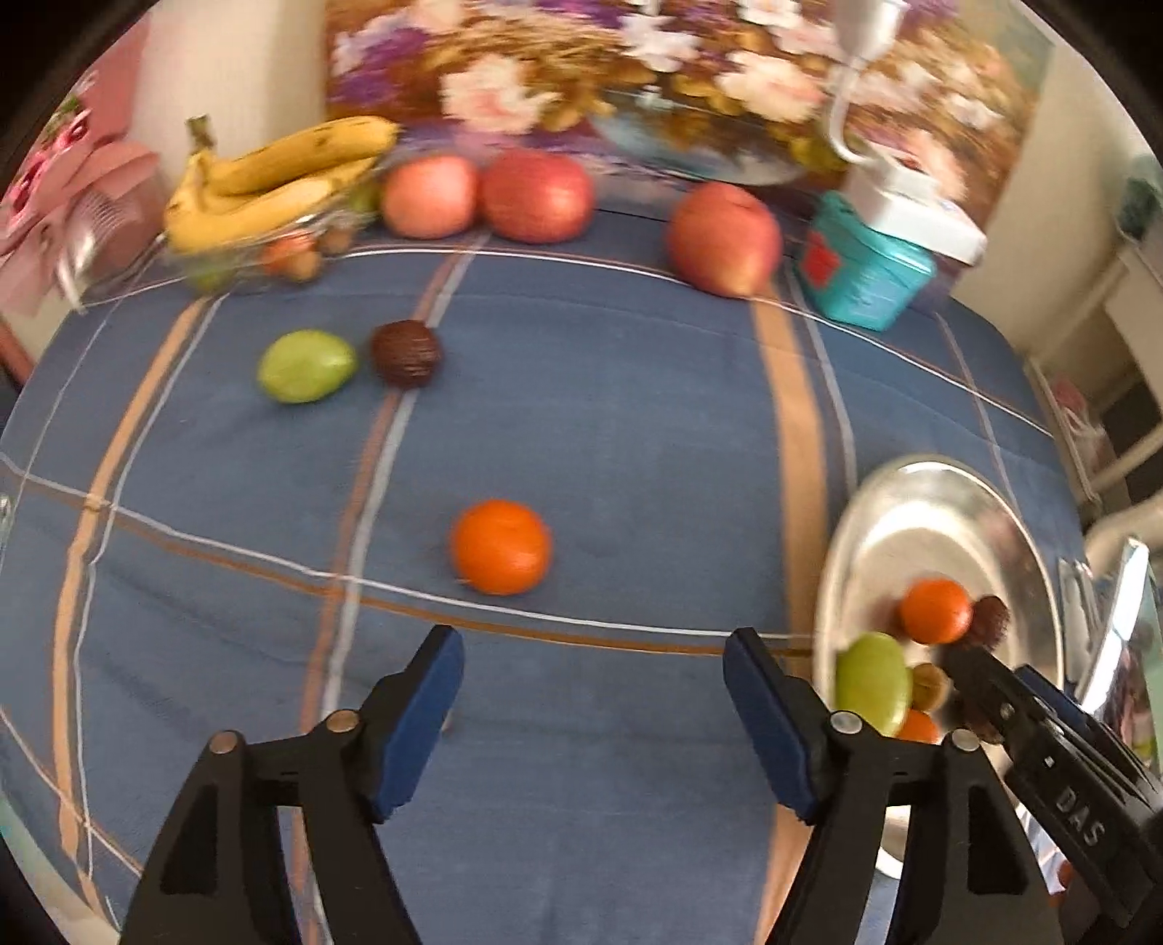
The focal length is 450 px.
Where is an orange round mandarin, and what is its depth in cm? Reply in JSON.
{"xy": [502, 549], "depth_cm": 15.5}
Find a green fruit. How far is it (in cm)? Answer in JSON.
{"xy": [304, 366], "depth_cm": 17.9}
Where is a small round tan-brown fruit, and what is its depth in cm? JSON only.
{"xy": [405, 349], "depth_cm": 19.1}
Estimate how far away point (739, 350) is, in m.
0.239
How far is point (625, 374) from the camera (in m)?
0.222
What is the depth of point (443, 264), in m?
0.246
